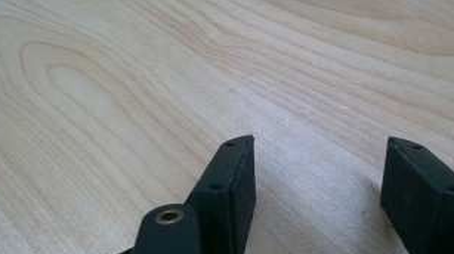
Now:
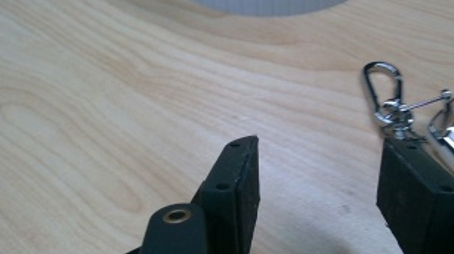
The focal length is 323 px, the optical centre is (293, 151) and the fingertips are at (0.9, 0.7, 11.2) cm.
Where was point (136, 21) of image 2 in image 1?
out of view
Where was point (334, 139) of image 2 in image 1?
out of view
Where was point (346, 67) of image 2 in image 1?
out of view
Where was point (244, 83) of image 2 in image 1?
[340, 63]
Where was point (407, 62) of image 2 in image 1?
out of view
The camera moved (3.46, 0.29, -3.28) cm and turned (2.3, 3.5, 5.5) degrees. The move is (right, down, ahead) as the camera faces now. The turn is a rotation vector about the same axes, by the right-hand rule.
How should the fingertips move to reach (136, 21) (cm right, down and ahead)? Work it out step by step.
In image 1: out of view, so can't triangulate
Estimated depth ≈ 20.4 cm
Right of the camera = (x − centre x) × depth / focal length = (136 − 293) × 20.4 / 323 = -9.9 cm
Down from the camera = (y − centre y) × depth / focal length = (21 − 151) × 20.4 / 323 = -8.2 cm
From the fingertips = (right, down, depth) − fingertips = (-9.9, -8.2, 20.4) − (0.9, 0.7, 11.2) = (-10.8, -8.9, 9.2) cm
Would the fingertips close on that exact spot? no
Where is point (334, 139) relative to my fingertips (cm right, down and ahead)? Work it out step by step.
In image 1: out of view, so can't triangulate
Estimated depth ≈ 15.6 cm
Right of the camera = (x − centre x) × depth / focal length = (334 − 293) × 15.6 / 323 = 2.0 cm
Down from the camera = (y − centre y) × depth / focal length = (139 − 151) × 15.6 / 323 = -0.6 cm
From the fingertips = (right, down, depth) − fingertips = (2.0, -0.6, 15.6) − (0.9, 0.7, 11.2) = (1.1, -1.3, 4.4) cm
Would the fingertips close on that exact spot? no
